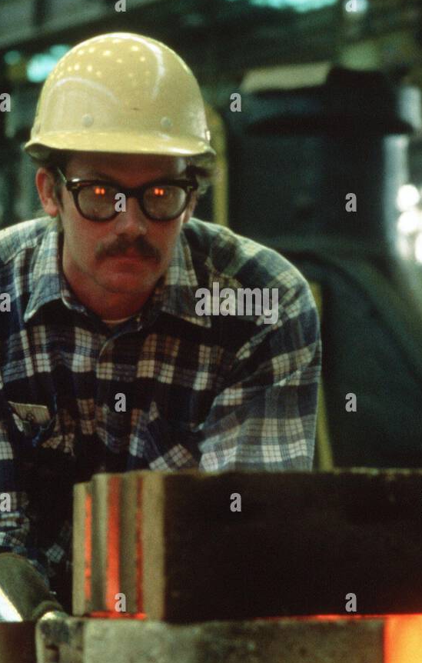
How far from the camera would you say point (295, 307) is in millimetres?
4736

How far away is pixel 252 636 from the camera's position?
3467 millimetres

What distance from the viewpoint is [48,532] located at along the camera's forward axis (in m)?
4.89

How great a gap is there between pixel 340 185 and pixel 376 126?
1.32 ft

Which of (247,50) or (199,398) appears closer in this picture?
(199,398)

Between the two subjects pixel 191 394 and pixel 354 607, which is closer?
pixel 354 607

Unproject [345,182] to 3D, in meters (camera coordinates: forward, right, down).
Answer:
(10.33, 0.79, -0.87)

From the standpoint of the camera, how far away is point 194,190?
452 cm

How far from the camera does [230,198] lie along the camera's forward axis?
34.9 ft

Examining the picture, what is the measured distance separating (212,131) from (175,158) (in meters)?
5.94

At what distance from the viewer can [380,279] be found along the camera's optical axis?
10.1m

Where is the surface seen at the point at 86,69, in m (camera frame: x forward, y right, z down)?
(4.57, -0.32, -0.68)

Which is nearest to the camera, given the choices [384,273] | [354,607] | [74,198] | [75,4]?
[354,607]

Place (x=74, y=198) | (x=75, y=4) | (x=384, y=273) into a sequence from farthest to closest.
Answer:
(x=75, y=4) → (x=384, y=273) → (x=74, y=198)

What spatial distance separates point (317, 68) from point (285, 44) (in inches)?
191

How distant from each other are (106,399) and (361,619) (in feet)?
4.59

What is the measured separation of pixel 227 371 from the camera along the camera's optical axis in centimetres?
477

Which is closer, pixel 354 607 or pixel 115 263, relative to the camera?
pixel 354 607

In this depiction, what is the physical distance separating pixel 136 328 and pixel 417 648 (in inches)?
50.7

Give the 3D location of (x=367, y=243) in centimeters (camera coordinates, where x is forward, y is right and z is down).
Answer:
(1036, 92, -52)

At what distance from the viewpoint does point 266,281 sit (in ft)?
15.7

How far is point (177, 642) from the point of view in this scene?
344 cm

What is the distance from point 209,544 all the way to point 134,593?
0.75ft
